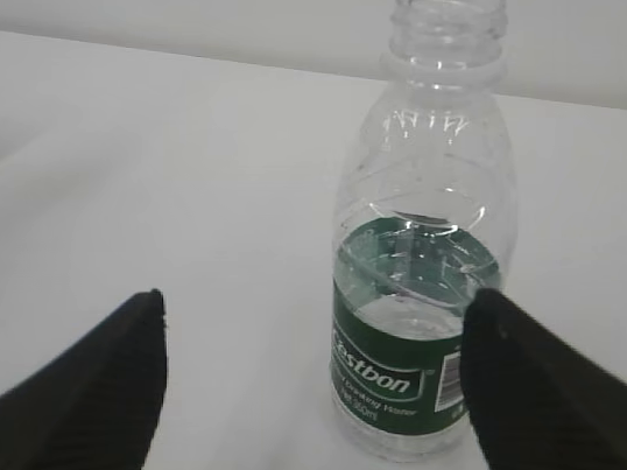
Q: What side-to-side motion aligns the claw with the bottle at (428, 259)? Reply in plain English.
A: 3.6 cm to the right or so.
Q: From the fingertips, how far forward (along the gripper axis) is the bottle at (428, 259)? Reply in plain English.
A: Roughly 4.6 cm ahead of the tips.
